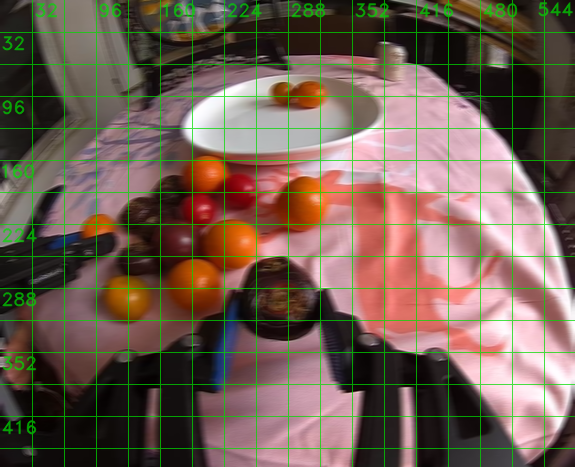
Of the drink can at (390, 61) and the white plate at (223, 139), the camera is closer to the white plate.
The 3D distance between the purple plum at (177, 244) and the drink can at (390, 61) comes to 53cm.
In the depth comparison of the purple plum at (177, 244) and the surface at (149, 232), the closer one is the purple plum at (177, 244).
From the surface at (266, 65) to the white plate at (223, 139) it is 43cm.
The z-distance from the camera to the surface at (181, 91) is 47cm.
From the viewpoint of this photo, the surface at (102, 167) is 31cm away.
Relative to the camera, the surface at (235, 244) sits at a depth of 15cm.
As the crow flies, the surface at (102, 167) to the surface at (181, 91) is 30cm.
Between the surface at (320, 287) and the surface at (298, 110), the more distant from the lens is the surface at (298, 110).
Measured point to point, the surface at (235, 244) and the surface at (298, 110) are 24cm apart.
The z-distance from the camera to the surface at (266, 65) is 52cm.
